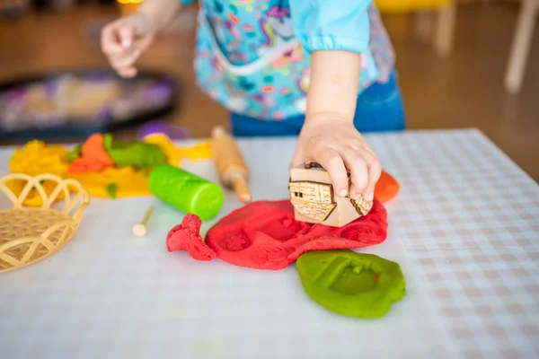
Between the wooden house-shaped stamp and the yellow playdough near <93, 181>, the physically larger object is the yellow playdough.
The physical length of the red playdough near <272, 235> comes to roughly 18.6 centimetres.
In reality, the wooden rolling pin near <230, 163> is 2.7 centimetres wide.
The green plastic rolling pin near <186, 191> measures 3.4 centimetres across.
